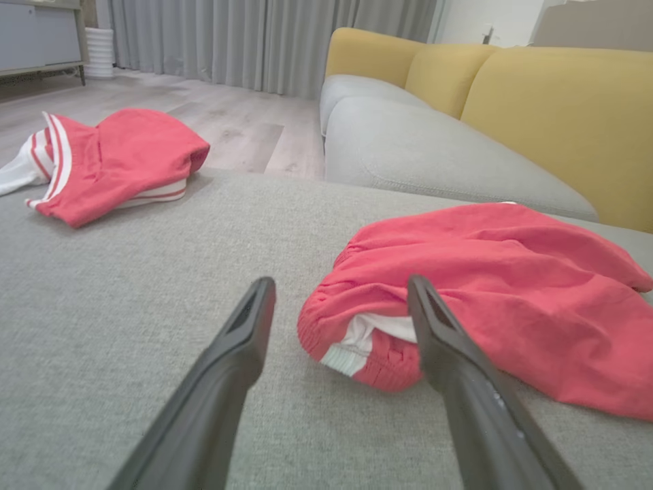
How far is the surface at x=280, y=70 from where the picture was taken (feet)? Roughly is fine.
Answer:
11
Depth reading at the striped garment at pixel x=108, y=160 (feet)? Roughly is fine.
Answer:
1
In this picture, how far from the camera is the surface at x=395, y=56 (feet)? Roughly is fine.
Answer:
8
